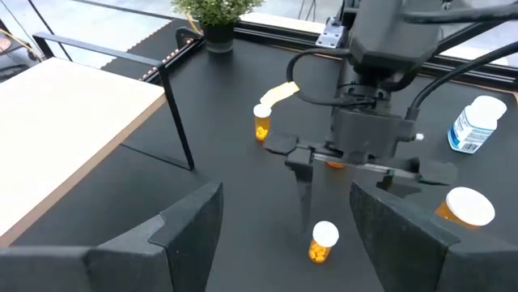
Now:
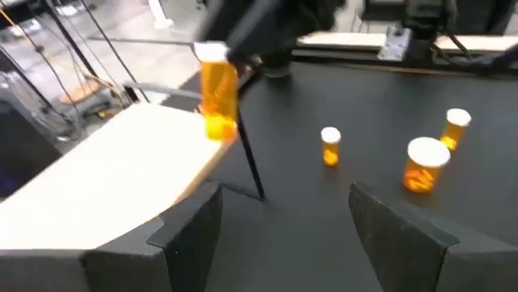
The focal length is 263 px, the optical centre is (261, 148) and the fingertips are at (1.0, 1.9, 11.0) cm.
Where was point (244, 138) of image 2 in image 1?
[172, 105]
